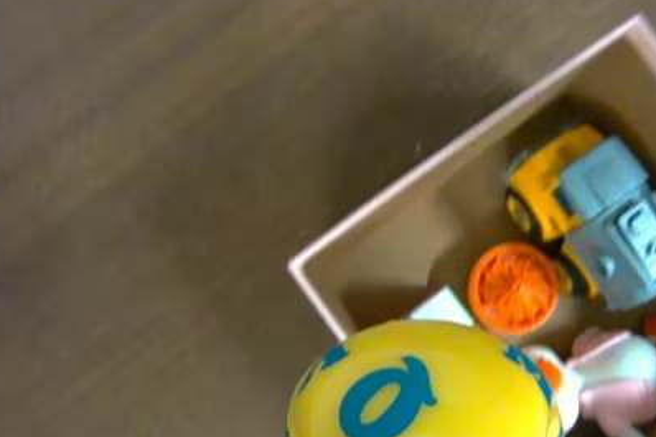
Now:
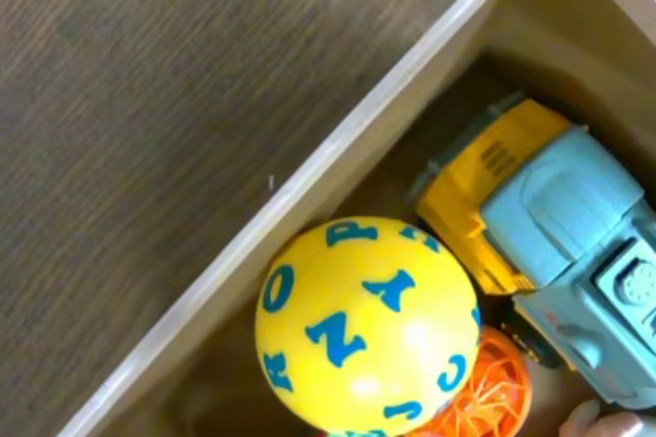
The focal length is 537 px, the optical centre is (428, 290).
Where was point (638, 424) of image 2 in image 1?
[627, 334]
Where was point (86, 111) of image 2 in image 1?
[315, 84]
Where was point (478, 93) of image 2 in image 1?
[556, 119]
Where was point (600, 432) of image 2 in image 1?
[602, 336]
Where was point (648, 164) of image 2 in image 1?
[655, 170]
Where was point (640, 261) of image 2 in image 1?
[642, 211]
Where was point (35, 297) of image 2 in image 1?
[255, 192]
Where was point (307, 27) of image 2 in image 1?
[459, 60]
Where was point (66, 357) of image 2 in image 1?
[265, 233]
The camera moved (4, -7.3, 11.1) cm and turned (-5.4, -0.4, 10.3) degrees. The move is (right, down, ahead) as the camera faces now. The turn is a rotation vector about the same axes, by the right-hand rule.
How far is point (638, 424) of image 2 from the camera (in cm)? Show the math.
Same point in image 1: (627, 334)
Lens distortion: small
Without the rotation = (627, 334) rotated by (5.4, 0.4, -10.3) degrees = (631, 247)
Shift in y = 247 - 424 = -177 px
Pixels from centre = 247 - 290 = -43 px
Depth = (focal length * move down - pixels from centre * move ahead) / shift = (537 * (-7.3) - (-43) * 11.1) / (-177) = (-3920.1 - (-477.3)) / (-177) = -3442.8 / (-177) = 19.5 cm
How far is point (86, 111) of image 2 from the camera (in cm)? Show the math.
Same point in image 1: (315, 84)
Lens distortion: small
Without the rotation = (315, 84) rotated by (5.4, 0.4, -10.3) degrees = (273, 49)
Shift in x = 273 - 86 = 187 px
Pixels from centre = 273 - 428 = -155 px
Depth = (focal length * move right - pixels from centre * move ahead) / shift = (537 * 4 - (-155) * 11.1) / 187 = (2148 - (-1720.5)) / 187 = 3868.5 / 187 = 20.7 cm
